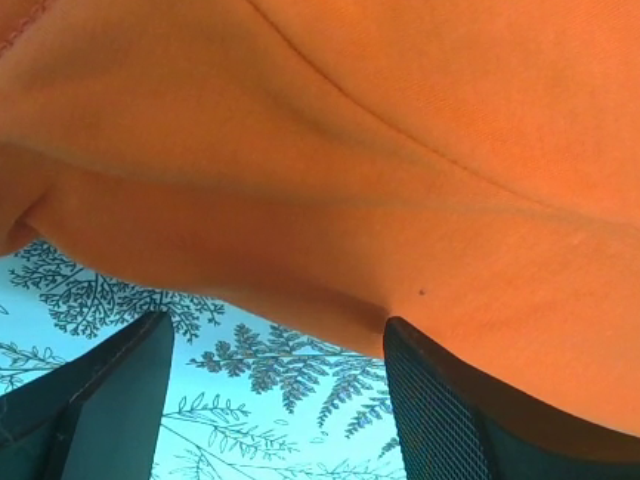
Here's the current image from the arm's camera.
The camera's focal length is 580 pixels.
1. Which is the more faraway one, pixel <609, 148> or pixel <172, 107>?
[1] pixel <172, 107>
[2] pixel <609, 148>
2
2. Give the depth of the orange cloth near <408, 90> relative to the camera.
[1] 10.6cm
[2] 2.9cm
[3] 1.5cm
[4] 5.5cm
1
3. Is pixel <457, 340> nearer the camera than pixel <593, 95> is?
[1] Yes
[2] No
2
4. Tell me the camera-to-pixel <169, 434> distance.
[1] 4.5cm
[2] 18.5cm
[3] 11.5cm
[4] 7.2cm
2
